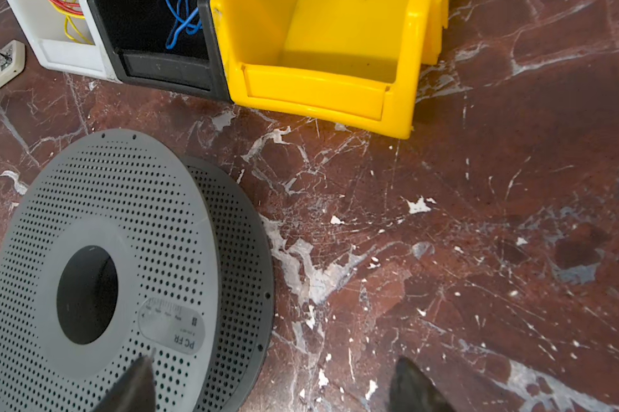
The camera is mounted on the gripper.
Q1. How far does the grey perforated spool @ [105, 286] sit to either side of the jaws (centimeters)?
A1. Left by 11.4cm

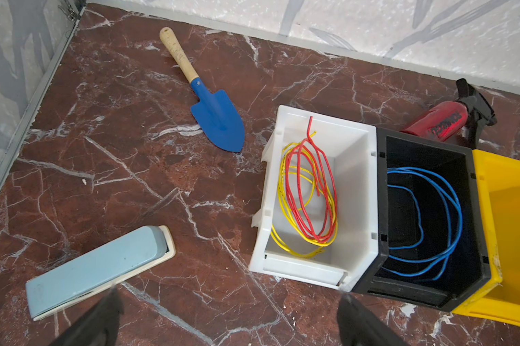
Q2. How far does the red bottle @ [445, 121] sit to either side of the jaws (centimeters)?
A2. Right by 31.4cm

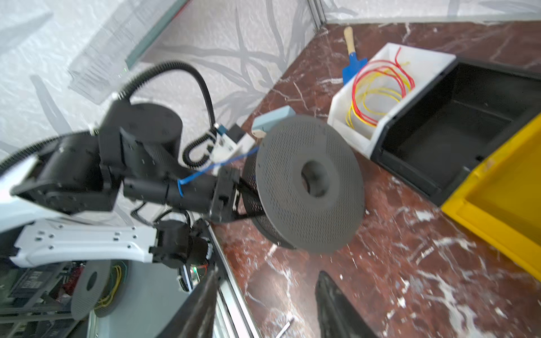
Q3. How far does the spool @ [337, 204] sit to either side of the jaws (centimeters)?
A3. Right by 11.6cm

